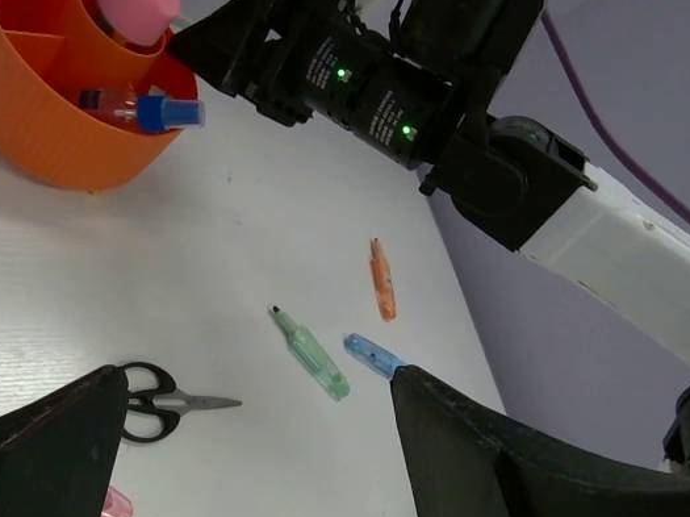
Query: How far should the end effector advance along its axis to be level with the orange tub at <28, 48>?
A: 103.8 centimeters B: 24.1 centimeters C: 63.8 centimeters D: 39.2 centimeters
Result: B
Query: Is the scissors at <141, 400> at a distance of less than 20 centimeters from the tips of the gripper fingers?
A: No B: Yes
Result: A
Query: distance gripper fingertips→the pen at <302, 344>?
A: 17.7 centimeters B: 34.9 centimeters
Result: B
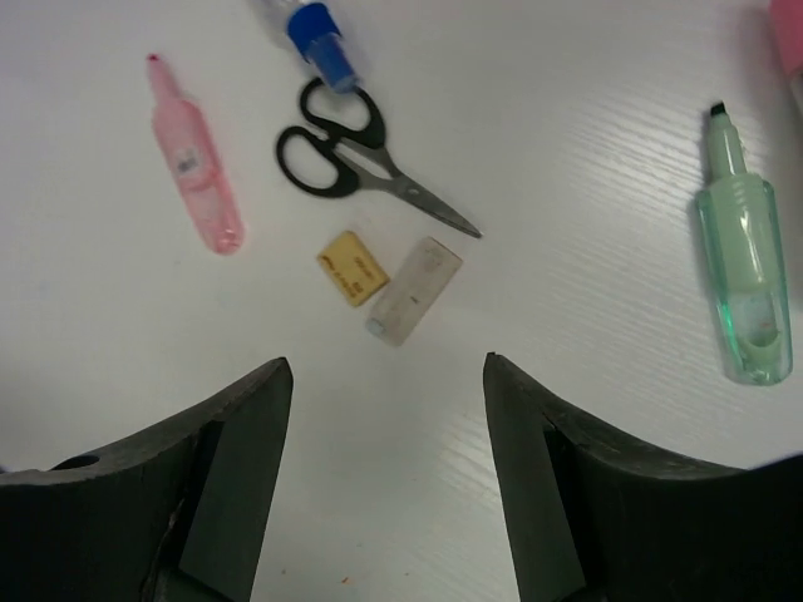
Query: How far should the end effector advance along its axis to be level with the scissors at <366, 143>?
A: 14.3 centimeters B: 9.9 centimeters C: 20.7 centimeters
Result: A
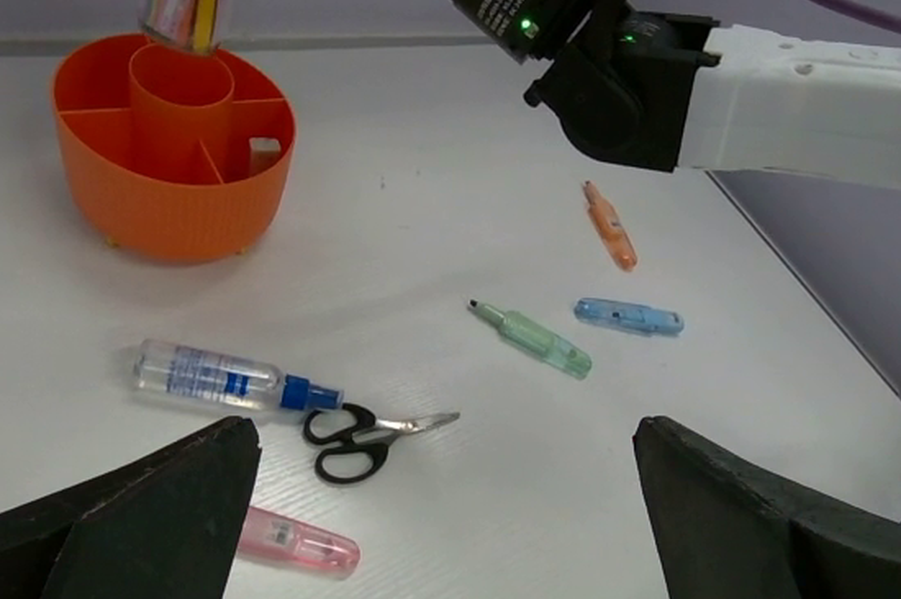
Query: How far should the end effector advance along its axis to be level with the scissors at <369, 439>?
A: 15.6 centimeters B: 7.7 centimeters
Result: A
